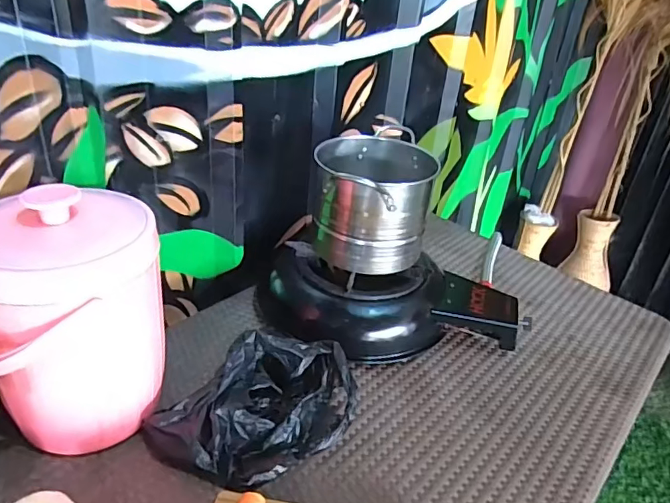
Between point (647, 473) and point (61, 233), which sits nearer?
point (61, 233)

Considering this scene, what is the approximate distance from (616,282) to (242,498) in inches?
84.83

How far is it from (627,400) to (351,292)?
509mm

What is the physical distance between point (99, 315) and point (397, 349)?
0.529 metres

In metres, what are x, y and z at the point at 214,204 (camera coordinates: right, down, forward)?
(-0.221, -0.086, 0.926)

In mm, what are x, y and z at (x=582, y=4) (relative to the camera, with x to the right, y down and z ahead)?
(903, -898, 1835)

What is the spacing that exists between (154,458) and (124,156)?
440mm

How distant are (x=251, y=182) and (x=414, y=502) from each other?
0.611 meters

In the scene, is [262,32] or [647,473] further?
[647,473]

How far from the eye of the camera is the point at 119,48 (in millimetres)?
702

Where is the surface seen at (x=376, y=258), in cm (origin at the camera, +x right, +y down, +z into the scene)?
(7.4, 1.2, 89.3)

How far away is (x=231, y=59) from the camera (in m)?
0.819

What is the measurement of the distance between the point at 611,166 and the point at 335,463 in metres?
1.942

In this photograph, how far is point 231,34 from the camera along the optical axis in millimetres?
795

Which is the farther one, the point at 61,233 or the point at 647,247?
the point at 647,247

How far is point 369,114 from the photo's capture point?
1.179 meters

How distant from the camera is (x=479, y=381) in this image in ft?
2.861

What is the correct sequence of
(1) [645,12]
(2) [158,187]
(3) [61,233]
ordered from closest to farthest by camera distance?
(3) [61,233]
(2) [158,187]
(1) [645,12]

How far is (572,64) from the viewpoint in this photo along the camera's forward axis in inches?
78.04

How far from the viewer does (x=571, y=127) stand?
77.62 inches

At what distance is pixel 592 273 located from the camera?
2.164 meters

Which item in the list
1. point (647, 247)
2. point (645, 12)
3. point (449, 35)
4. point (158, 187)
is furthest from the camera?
point (647, 247)

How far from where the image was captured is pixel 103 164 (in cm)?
73.4
